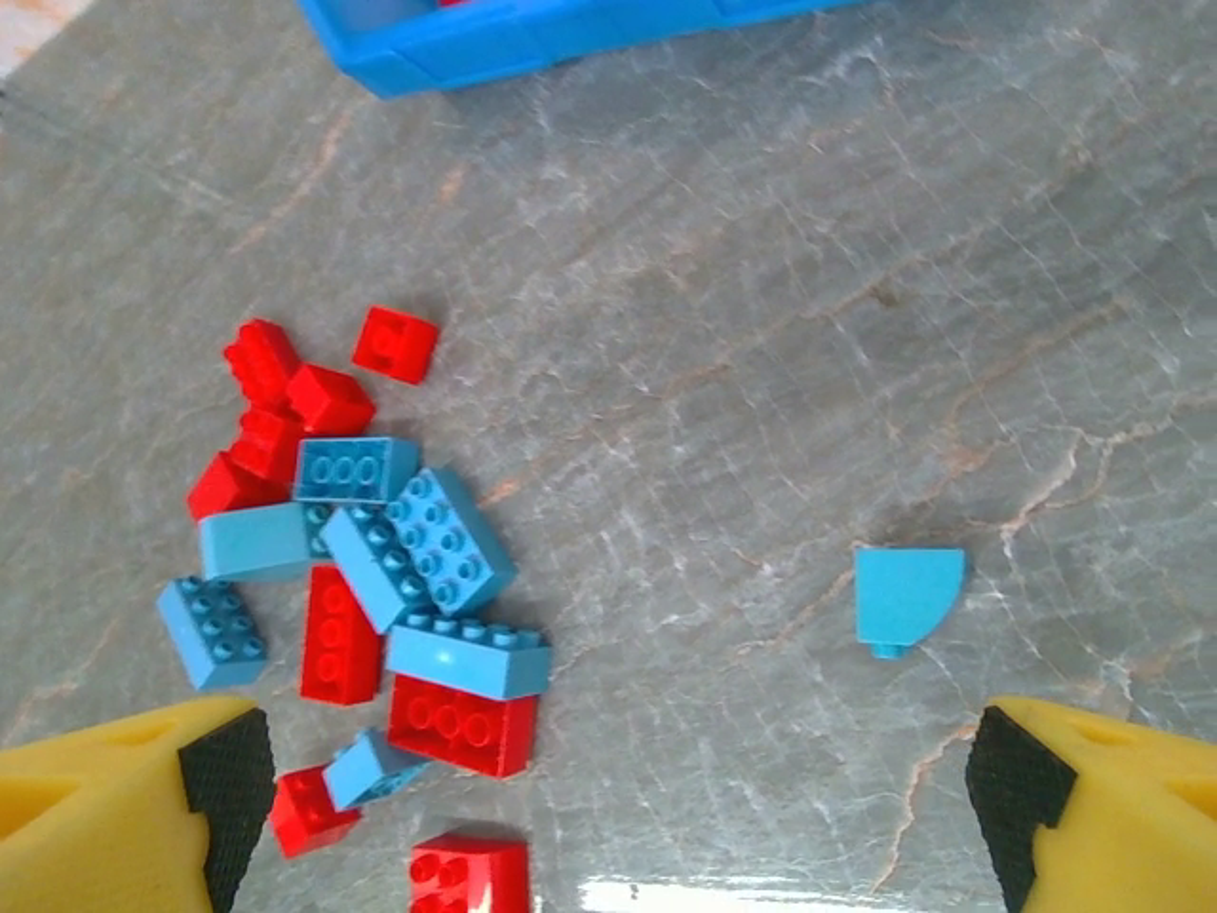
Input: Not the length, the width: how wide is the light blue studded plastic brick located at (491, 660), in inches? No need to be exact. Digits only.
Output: 1
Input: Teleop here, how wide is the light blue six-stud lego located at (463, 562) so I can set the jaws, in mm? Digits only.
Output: 36
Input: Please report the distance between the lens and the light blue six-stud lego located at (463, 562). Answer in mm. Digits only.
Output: 319
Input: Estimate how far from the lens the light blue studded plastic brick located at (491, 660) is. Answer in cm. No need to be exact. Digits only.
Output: 29
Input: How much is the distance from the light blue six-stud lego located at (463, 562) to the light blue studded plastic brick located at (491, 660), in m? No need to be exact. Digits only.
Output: 0.05
